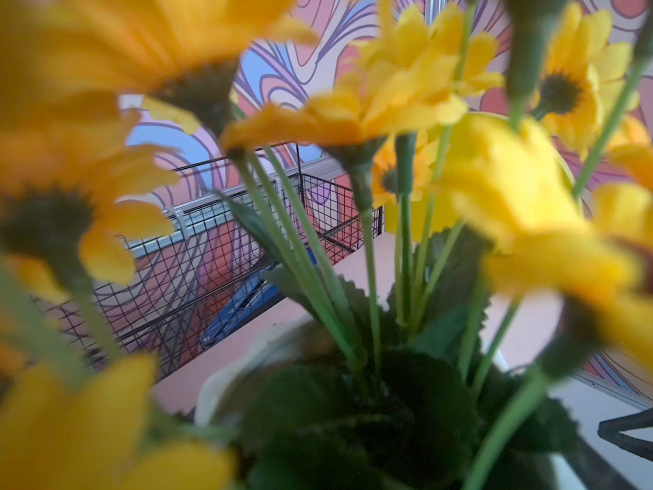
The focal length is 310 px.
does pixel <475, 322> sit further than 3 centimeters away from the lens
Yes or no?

Yes

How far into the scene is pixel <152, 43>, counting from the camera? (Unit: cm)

7.3

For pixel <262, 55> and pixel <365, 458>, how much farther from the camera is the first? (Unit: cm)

36.6

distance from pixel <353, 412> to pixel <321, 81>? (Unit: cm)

51.6

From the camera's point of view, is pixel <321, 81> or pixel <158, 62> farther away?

pixel <321, 81>

